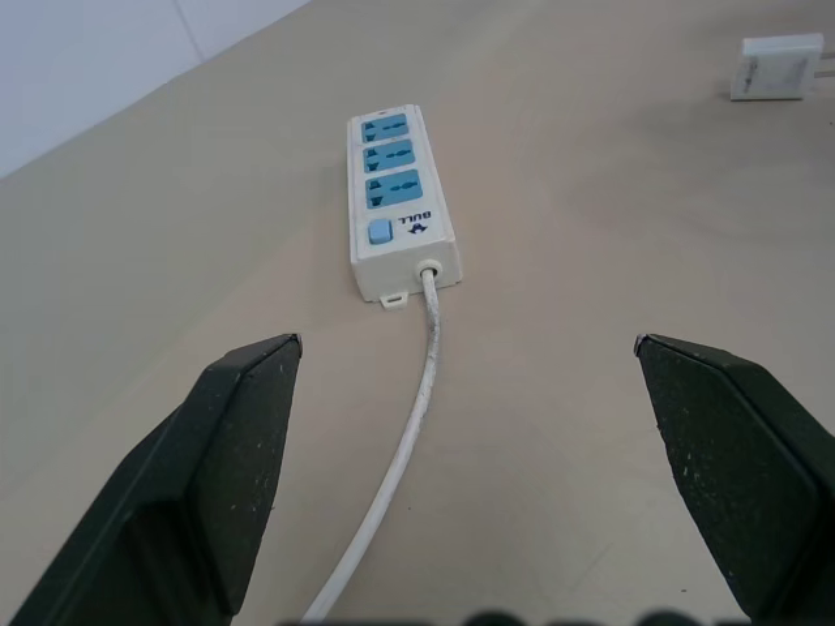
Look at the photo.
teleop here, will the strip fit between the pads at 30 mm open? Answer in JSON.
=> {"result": false}
